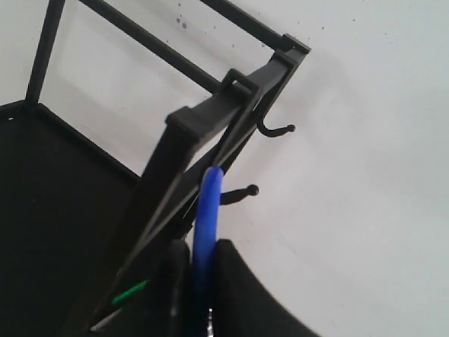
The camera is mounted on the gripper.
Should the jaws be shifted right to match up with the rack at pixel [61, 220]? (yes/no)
no
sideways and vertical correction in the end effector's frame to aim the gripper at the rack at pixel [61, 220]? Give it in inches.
It's 4.9 in left and 3.5 in down.
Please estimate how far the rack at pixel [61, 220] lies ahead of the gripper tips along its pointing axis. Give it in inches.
Around 7.7 in to go.
